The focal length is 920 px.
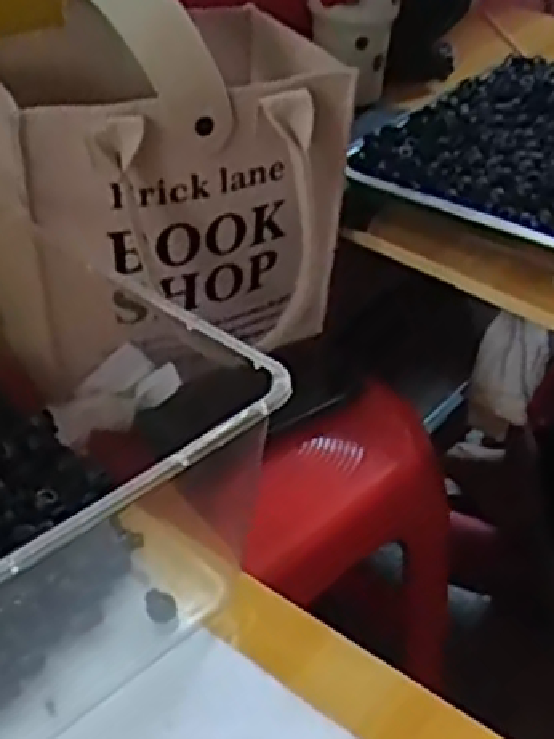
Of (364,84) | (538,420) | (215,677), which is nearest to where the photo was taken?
(215,677)

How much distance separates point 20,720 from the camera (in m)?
0.450

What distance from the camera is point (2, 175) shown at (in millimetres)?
614

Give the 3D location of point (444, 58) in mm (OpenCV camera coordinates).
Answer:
(184, -336, 1032)

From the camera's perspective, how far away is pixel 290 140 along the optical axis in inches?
25.25

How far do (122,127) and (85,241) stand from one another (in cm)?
8.1

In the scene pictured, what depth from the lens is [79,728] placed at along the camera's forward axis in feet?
1.458

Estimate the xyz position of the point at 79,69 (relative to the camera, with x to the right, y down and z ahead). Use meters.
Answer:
(-0.139, -0.211, 0.692)

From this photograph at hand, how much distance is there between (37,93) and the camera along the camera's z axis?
0.688 meters

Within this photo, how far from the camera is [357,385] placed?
0.748 metres

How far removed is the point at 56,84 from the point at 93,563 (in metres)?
0.356

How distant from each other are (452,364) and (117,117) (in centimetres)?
84.5

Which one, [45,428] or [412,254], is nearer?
[45,428]

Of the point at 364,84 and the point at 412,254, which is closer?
the point at 412,254

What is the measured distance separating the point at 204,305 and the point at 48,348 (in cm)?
11.9

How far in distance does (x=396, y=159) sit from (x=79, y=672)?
0.476 meters

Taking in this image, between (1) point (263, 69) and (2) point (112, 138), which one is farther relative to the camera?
(1) point (263, 69)

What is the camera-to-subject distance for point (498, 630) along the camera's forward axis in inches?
40.21

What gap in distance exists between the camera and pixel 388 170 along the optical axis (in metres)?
0.753

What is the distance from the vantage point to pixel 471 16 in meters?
1.108

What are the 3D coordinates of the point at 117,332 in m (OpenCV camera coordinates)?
(-0.113, -0.025, 0.671)

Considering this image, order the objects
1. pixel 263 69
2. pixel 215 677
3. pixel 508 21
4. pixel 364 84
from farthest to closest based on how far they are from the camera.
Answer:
pixel 508 21 → pixel 364 84 → pixel 263 69 → pixel 215 677

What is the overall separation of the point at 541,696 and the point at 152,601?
2.127ft
